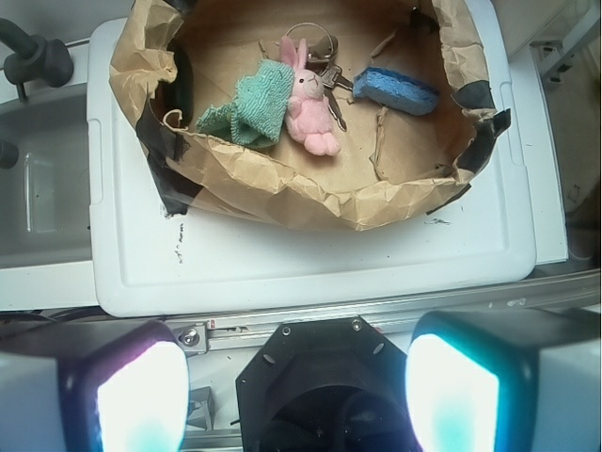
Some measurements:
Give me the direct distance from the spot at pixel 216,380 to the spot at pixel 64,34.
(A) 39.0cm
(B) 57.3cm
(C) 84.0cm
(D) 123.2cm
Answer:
(A) 39.0cm
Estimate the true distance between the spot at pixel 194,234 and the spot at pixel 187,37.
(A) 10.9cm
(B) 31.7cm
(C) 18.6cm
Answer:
(C) 18.6cm
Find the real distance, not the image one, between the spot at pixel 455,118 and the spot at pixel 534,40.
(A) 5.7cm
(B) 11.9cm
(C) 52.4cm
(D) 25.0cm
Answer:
(B) 11.9cm
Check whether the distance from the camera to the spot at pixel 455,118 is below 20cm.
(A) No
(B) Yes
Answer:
(A) No
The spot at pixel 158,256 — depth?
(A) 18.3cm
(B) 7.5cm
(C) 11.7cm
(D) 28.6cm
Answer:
(D) 28.6cm
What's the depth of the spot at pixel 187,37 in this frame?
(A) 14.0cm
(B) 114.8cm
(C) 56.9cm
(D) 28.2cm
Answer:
(D) 28.2cm
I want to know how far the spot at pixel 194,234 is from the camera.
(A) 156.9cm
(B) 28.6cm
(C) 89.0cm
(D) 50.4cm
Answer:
(B) 28.6cm
